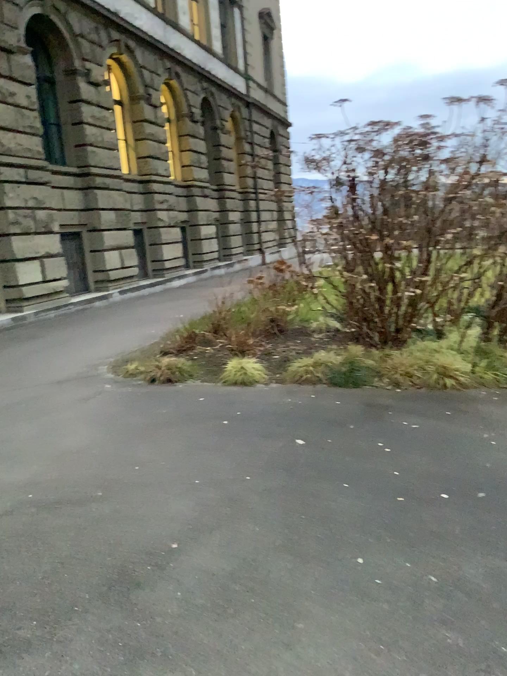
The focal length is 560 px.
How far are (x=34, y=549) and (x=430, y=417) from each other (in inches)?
115

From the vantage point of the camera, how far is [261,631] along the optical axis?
7.17 ft

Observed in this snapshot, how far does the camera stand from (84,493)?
3.43 metres

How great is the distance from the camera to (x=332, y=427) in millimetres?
4258

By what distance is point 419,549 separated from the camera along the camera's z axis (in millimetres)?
2678

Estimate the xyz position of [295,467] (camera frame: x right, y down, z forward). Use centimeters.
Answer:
(28, 88, 362)

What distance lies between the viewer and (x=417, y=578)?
2.46 meters

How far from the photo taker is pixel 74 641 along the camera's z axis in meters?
2.20

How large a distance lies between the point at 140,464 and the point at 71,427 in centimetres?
110

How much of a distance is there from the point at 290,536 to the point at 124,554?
0.83 meters

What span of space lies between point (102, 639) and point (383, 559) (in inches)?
49.8

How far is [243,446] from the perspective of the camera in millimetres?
4012

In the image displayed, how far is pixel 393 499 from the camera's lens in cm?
316

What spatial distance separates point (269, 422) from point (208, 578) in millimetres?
1978

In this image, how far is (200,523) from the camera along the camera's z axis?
9.86ft

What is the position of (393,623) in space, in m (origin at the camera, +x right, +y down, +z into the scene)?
(0.55, 1.14, 2.20)

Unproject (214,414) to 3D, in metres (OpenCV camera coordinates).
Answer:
(-0.32, 0.70, 4.70)
